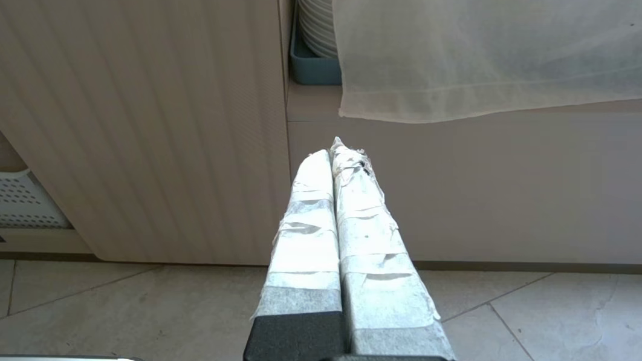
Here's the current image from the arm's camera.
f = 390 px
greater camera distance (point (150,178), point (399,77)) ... point (150,178)
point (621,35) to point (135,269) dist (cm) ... 89
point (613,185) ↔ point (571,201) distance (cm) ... 6
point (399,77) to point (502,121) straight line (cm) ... 14
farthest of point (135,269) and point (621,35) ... point (135,269)
